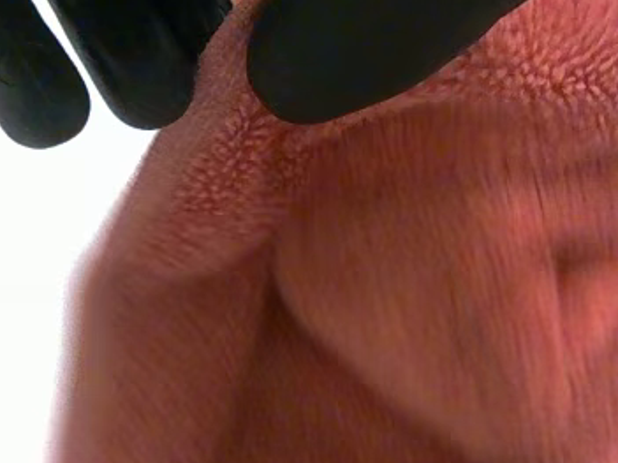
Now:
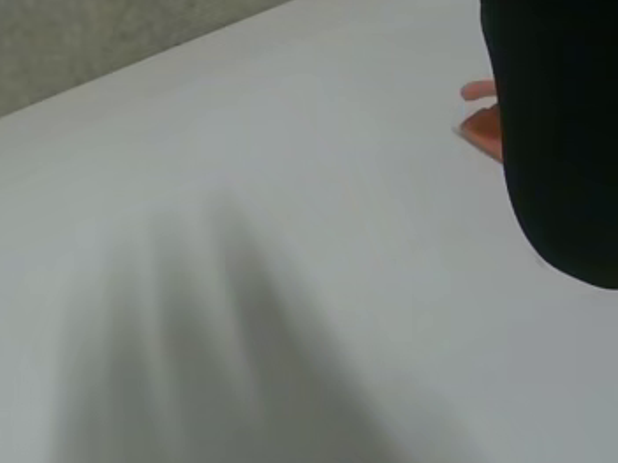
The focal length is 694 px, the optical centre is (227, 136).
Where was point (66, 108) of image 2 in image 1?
out of view
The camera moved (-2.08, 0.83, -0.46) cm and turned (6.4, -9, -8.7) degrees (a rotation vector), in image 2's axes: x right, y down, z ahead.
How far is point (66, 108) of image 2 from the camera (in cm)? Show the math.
In image 1: out of view, so can't triangulate
Depth by eye ≈ 64.4 cm
